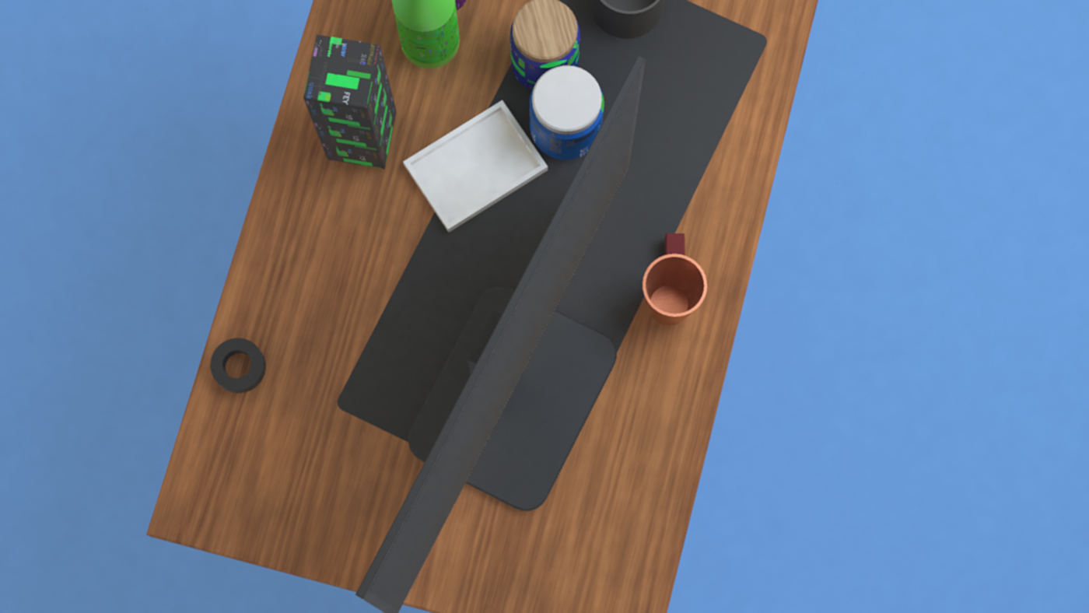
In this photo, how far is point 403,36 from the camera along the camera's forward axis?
2044 millimetres

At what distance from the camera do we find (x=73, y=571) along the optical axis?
2.73m

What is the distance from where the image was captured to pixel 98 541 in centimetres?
274.0

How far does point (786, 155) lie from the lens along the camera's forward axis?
113.17 inches

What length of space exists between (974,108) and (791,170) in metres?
0.31

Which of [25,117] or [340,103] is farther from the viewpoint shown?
[25,117]

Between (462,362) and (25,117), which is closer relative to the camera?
(462,362)

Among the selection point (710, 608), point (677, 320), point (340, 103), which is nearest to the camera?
point (340, 103)

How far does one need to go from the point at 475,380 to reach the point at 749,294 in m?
1.28

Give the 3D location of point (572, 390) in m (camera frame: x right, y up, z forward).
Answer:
(0.031, -0.094, 2.016)

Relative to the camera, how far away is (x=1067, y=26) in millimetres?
2923

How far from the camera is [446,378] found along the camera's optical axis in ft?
6.62

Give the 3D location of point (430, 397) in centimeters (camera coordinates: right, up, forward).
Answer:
(-12.7, -10.1, 201.5)

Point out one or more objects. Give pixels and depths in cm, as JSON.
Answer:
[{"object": "tray", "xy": [475, 166], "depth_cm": 208.1}]

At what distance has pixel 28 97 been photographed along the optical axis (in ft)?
9.50

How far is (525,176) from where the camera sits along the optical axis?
2.07 meters

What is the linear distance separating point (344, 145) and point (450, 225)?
152 mm

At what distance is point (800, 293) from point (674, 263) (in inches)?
34.77
